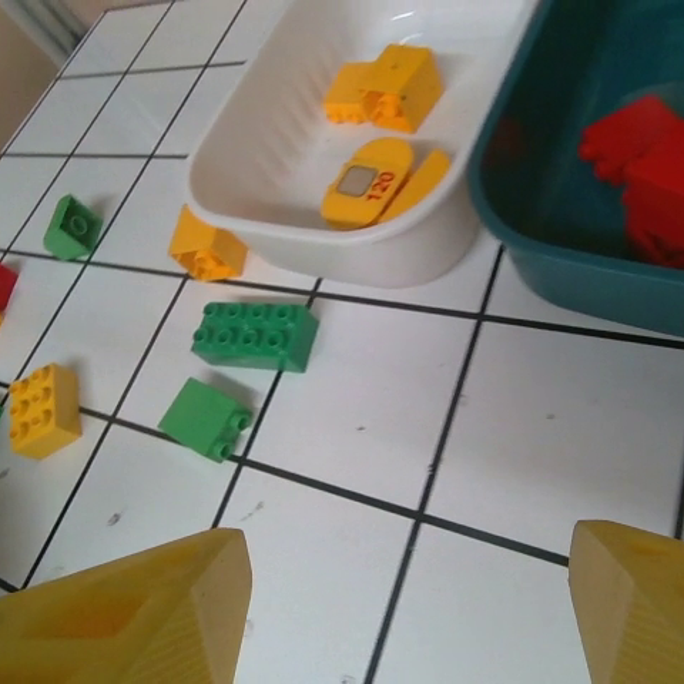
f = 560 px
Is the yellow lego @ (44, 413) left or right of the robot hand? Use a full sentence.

The side of the gripper that the yellow lego @ (44, 413) is on is the left.

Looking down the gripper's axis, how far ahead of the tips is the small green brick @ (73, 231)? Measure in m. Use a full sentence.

To be level with the small green brick @ (73, 231), the gripper must still advance 0.325m.

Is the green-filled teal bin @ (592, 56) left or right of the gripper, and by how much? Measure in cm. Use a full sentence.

Taken left-right from the claw, the green-filled teal bin @ (592, 56) is located 10.8cm right.

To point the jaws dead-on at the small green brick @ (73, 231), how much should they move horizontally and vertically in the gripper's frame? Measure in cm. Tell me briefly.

Shift 23.2cm left and 3.1cm down.

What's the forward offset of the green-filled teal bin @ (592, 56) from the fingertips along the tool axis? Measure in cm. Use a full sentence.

Projected onto the approach axis, the distance from the fingertips to the green-filled teal bin @ (592, 56) comes to 28.8cm.

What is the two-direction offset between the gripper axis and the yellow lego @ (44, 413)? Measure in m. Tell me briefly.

It's 0.202m left and 0.103m down.

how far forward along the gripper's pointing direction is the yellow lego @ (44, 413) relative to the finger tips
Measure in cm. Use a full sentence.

In the pointing direction, the distance still to close between the jaws and the yellow lego @ (44, 413) is 19.9cm.

